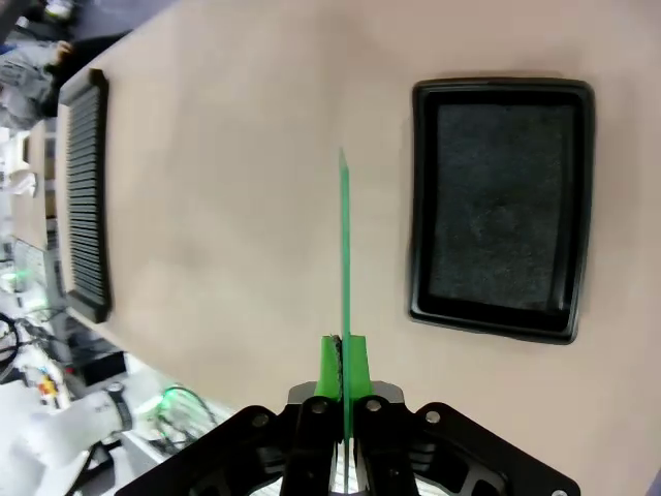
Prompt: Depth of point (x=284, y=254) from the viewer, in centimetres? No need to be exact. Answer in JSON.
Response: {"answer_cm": 39}

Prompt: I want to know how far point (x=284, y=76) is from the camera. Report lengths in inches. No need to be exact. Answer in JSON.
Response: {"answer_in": 14}

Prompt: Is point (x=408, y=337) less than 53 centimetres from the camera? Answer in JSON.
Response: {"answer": true}

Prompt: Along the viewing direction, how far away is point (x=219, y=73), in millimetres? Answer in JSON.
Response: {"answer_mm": 401}

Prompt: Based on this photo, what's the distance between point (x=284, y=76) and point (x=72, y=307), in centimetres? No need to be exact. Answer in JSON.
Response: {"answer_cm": 67}

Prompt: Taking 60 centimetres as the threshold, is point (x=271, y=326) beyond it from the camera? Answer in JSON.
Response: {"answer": false}

